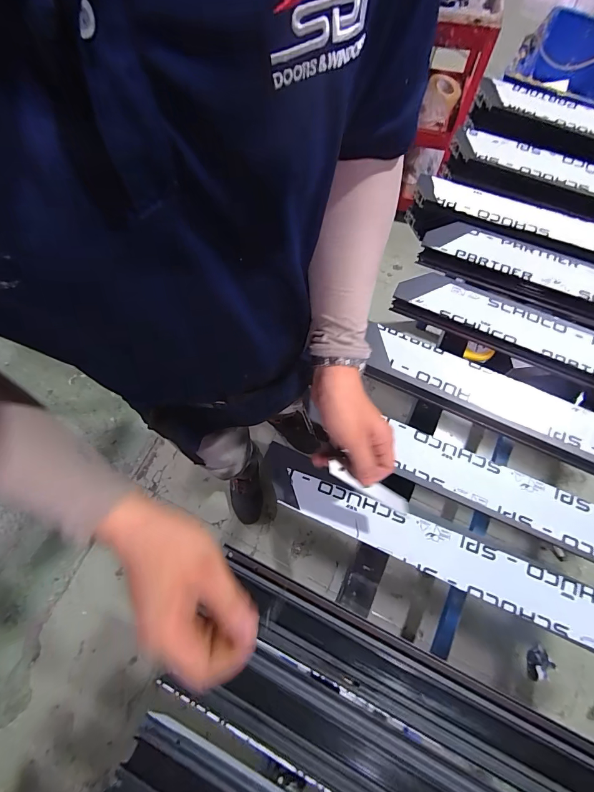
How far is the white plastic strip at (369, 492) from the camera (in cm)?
38.8
